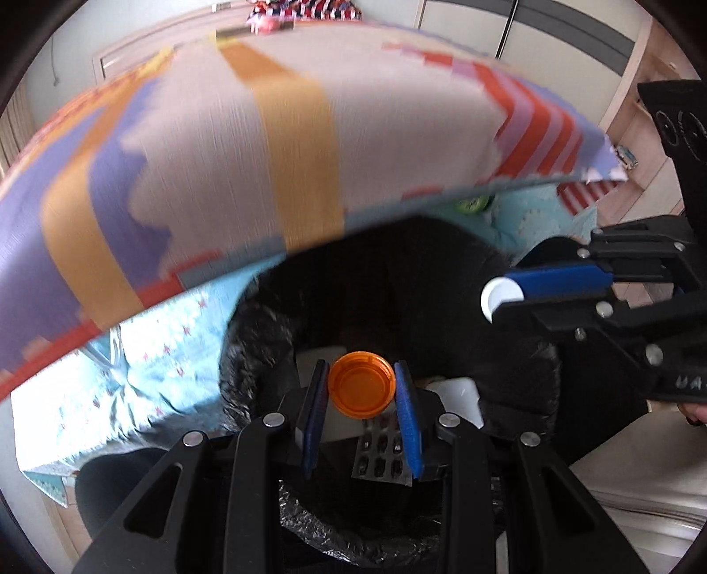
What is the depth value of the silver blister pack? (in centimetres) A rough figure will do.
24
At which pixel can you see a black trash bag, and how far away, in centimetres?
(248, 367), 13 cm
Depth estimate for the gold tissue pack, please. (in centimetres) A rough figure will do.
not in the image
